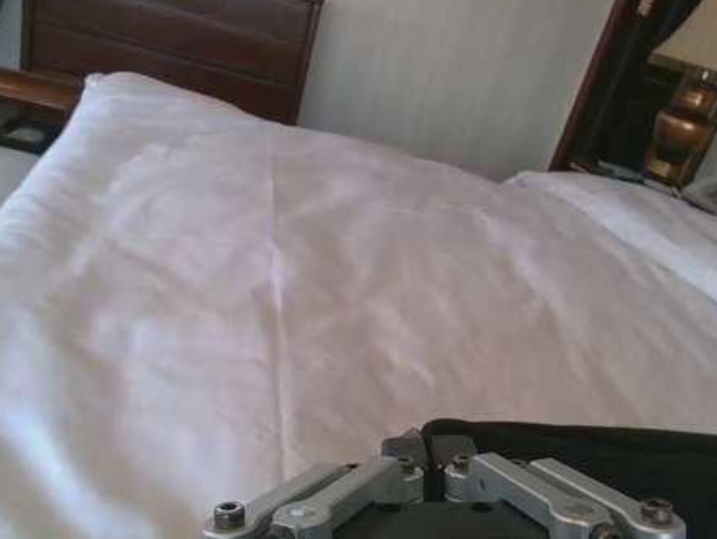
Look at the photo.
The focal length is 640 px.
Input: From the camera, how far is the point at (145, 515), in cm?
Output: Roughly 36.8 cm.
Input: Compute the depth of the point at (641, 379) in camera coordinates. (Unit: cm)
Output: Looks like 72.0 cm.
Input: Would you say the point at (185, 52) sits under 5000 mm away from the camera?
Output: yes
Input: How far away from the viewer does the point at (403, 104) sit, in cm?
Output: That's 344.0 cm.
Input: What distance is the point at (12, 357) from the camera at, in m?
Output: The depth is 0.468 m.
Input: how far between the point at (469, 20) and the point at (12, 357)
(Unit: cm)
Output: 324.3 cm
